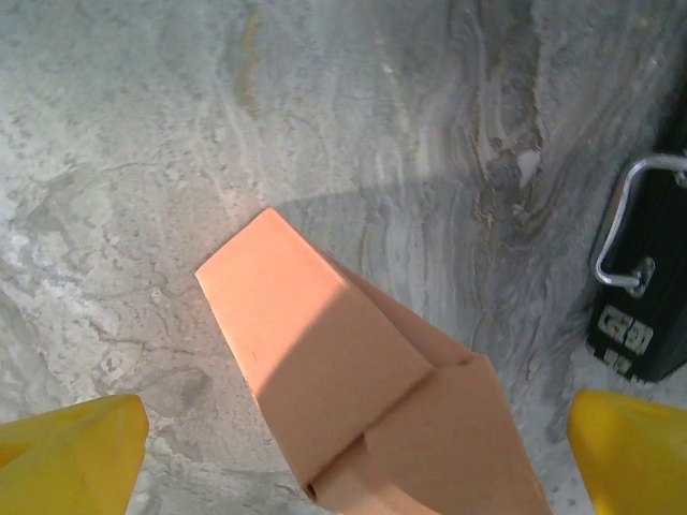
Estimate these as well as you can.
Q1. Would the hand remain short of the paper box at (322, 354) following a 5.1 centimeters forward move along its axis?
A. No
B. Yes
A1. A

